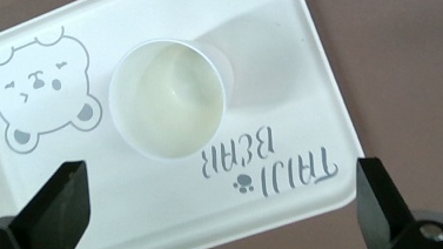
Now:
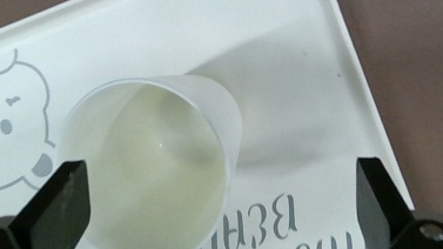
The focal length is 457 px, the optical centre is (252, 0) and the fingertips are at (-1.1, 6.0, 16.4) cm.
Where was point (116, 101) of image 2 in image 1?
[145, 58]
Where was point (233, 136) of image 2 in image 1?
[227, 85]
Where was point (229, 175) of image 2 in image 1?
[225, 112]
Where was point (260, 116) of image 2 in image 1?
[246, 71]
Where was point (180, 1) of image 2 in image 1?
out of view
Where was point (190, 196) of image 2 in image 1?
[198, 124]
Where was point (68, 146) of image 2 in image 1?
[107, 96]
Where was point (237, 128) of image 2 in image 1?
[230, 79]
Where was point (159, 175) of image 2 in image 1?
[174, 112]
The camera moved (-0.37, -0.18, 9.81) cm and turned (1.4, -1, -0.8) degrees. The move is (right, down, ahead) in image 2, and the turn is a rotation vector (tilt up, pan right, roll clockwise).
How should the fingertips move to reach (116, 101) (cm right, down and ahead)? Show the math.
Match in image 1: (145, 58)
Lens distortion: small
Without the rotation = (145, 58) rotated by (-1.4, 1, 0.8) degrees = (152, 68)
Disparity in x = 152 - 116 = 36 px
Pixels from centre = 152 - 252 = -100 px
Depth = (focal length * move right - pixels from centre * move ahead) / disparity = (457 * (-0.37) - (-100) * 9.81) / 36 = (-169.09 - (-981)) / 36 = 811.91 / 36 = 22.6 cm
Right of the camera = (x - centre x) * depth / focal length = (116 - 252) * 22.6 / 457 = -6.7 cm
Down from the camera = (y - centre y) * depth / focal length = (101 - 0) * 22.6 / 457 = 5.0 cm
From the fingertips = (right, down, depth) - fingertips = (-6.7, 5.0, 22.6) - (-1.1, 6.0, 16.4) = (-5.6, -1.0, 6.2) cm
Between the fingers? no
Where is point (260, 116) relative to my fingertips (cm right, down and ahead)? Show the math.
Match in image 1: (246, 71)
Lens distortion: small
Without the rotation = (246, 71) rotated by (-1.4, 1, 0.8) degrees = (253, 82)
Disparity in y = 82 - 116 = -34 px
Pixels from centre = 82 - 0 = 82 px
Depth = (focal length * move down - pixels from centre * move ahead) / disparity = (457 * (-0.18) - 82 * 9.81) / (-34) = (-82.26 - 804.42) / (-34) = -886.68 / (-34) = 26.1 cm
Right of the camera = (x - centre x) * depth / focal length = (260 - 252) * 26.1 / 457 = 0.5 cm
Down from the camera = (y - centre y) * depth / focal length = (116 - 0) * 26.1 / 457 = 6.6 cm
From the fingertips = (right, down, depth) - fingertips = (0.5, 6.6, 26.1) - (-1.1, 6.0, 16.4) = (1.6, 0.6, 9.7) cm
Between the fingers? no
